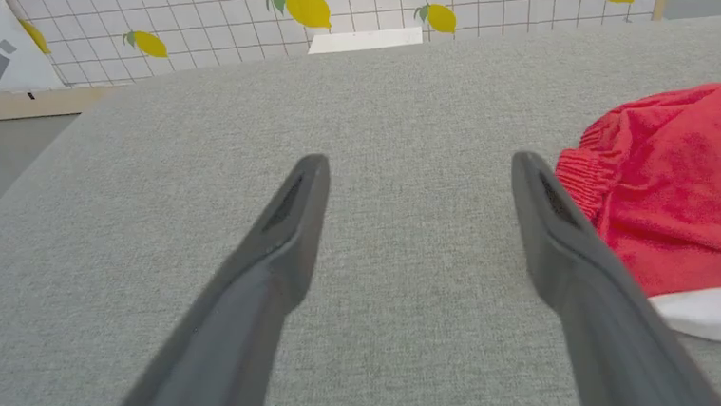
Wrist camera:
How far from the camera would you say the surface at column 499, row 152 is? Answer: about 26.6 centimetres
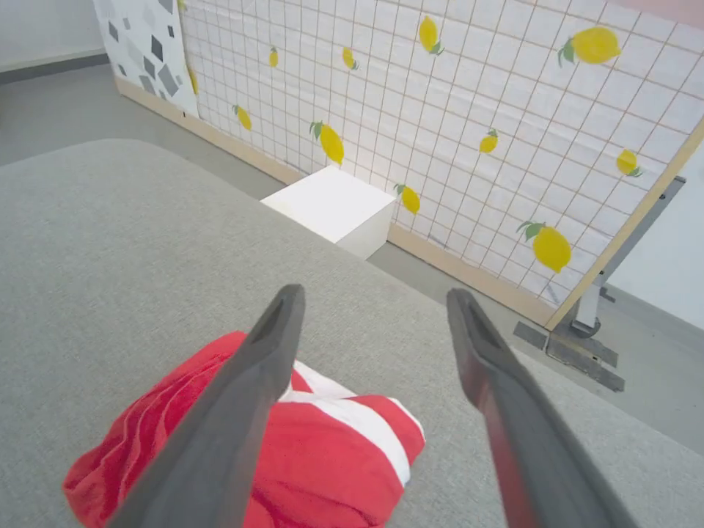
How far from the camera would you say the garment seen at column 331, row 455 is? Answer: about 20.4 centimetres
